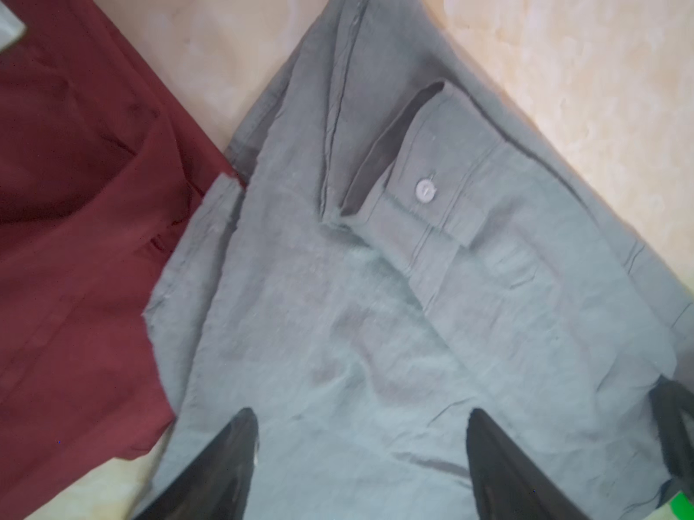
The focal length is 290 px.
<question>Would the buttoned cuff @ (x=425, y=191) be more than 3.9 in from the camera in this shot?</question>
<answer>Yes</answer>
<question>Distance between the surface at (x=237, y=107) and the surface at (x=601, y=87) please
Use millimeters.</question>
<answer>Around 246 mm, point to point.</answer>
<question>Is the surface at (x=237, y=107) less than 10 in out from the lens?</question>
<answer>Yes</answer>
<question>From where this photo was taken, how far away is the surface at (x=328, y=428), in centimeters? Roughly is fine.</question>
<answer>The surface at (x=328, y=428) sits about 20 cm away.</answer>
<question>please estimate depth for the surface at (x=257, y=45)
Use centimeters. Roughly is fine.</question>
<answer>The depth is 14 cm.</answer>
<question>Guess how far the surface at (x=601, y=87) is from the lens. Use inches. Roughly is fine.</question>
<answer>About 8 in from the camera.</answer>
